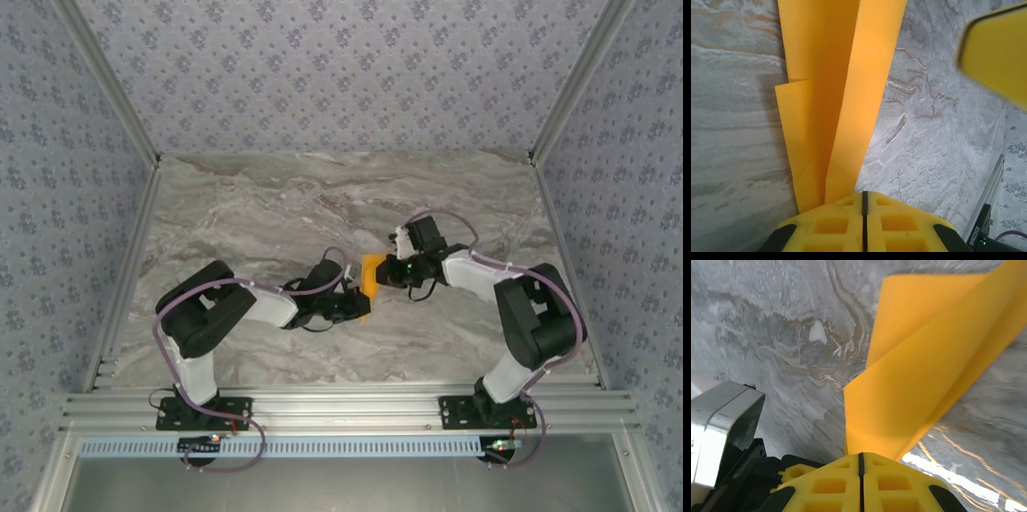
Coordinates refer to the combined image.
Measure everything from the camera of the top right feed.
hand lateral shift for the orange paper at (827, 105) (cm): 1.3 left
